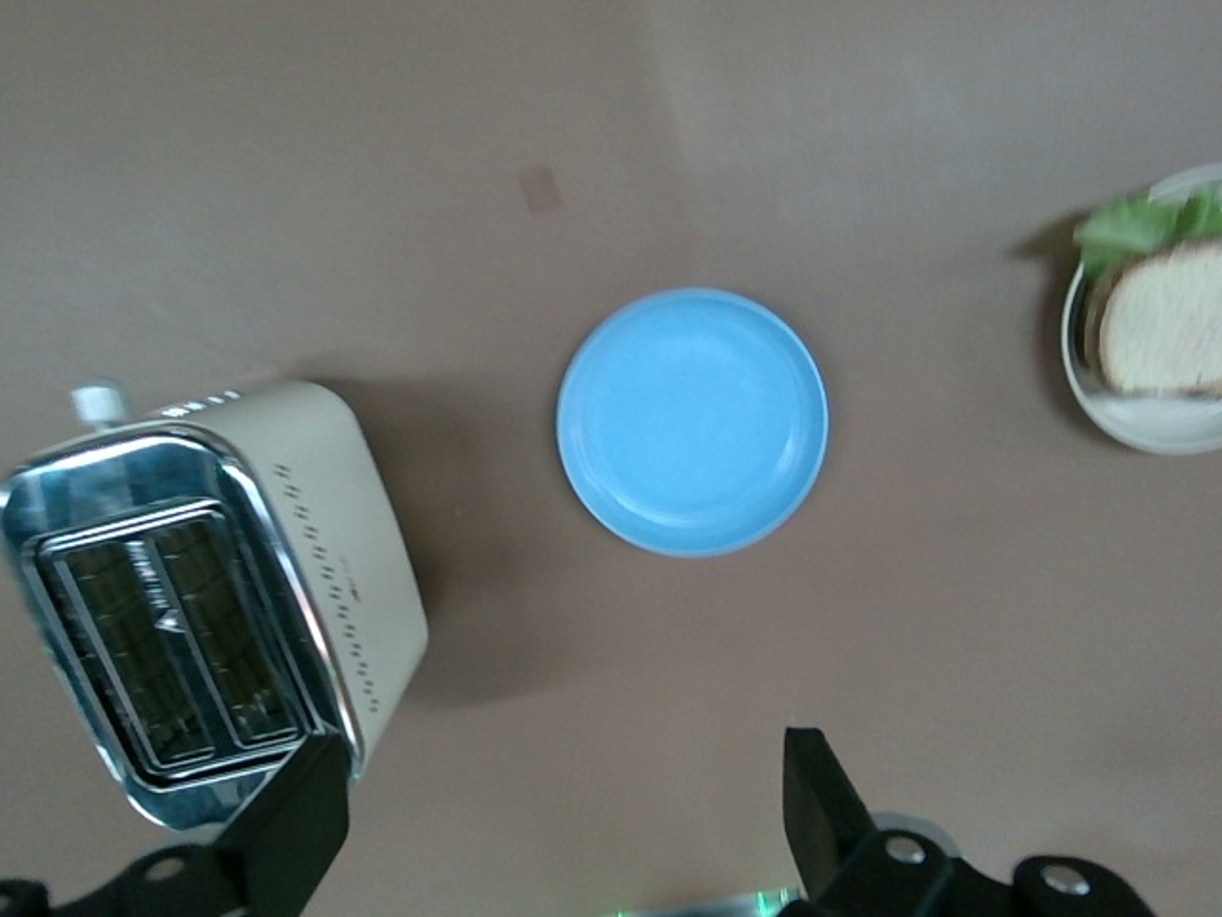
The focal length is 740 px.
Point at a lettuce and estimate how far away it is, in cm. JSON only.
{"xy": [1131, 228], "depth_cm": 50.5}
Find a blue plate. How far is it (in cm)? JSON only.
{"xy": [694, 400], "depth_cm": 55.5}
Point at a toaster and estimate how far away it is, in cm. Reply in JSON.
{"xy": [210, 554], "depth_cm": 42.3}
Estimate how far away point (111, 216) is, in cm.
52.8
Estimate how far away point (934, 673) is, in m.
0.622
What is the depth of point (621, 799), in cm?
65.4
